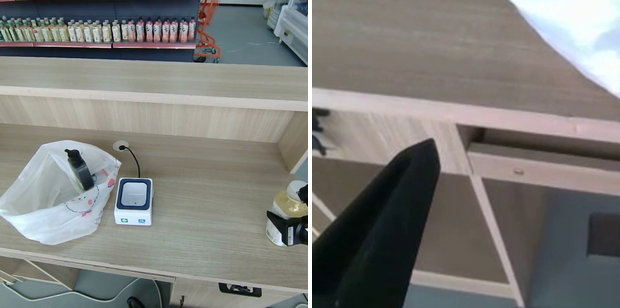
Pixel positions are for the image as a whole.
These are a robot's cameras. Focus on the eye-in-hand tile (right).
The nearer to the camera, of pixel <420, 77> and pixel <356, 228>, is pixel <356, 228>.
Pixel <595, 206> and pixel <373, 141> are 707 millimetres apart.
Pixel <595, 206> has a depth from the camera of 1119 millimetres.
The camera's distance to pixel <600, 269> comes out to 1030 millimetres.
A straight line from pixel <420, 77> to pixel <600, 269> would be 737 millimetres long.
The Euclidean distance from pixel <356, 228> to pixel <360, 67> measures 402 millimetres.
The depth of pixel <562, 272> is 1046 millimetres.
